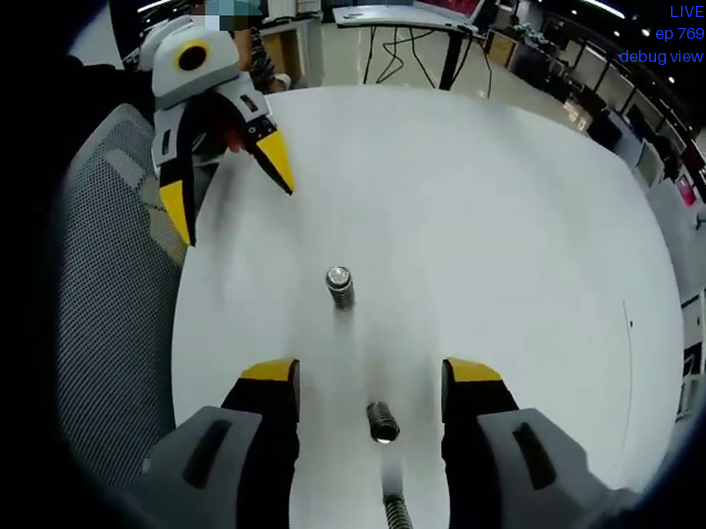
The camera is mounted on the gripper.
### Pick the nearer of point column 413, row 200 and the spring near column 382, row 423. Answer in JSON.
{"value": "spring near column 382, row 423"}

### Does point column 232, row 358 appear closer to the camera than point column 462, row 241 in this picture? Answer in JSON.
{"value": true}

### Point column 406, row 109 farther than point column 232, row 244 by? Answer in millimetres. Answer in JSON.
{"value_mm": 102}

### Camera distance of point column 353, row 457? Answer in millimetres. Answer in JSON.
{"value_mm": 129}

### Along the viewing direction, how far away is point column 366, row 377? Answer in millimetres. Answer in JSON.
{"value_mm": 158}

